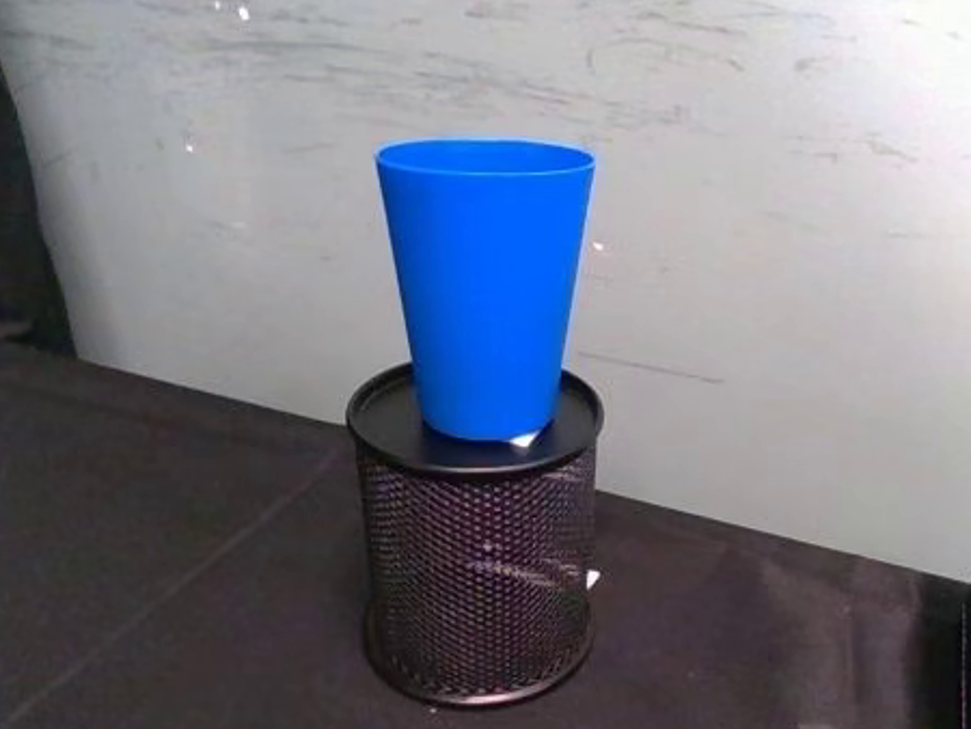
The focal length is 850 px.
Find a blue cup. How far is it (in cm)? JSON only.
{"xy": [486, 212], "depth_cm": 22.0}
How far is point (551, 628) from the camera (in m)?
0.293
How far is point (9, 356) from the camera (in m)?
0.529
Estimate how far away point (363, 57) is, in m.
0.650
